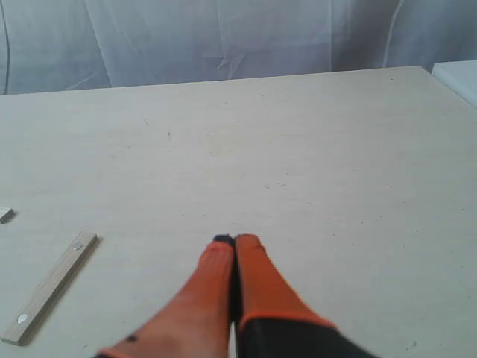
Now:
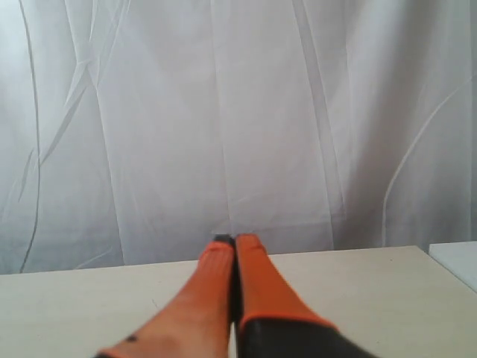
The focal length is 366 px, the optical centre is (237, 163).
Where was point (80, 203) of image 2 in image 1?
[51, 20]
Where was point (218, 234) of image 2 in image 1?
[208, 57]
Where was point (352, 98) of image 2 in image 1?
out of view
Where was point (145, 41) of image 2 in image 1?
out of view
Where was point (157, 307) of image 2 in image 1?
[148, 124]
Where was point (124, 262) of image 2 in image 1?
[112, 87]
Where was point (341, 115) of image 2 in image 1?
out of view
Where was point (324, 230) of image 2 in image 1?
[323, 51]
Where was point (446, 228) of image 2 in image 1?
[453, 48]
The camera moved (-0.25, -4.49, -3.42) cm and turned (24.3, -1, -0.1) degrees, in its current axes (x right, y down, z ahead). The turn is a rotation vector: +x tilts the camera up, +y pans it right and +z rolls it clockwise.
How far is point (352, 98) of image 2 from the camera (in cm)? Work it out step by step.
In image 1: out of view, so can't triangulate
Depth ≈ 75.1 cm
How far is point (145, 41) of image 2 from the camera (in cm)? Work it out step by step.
In image 1: out of view, so can't triangulate
Depth ≈ 73.8 cm
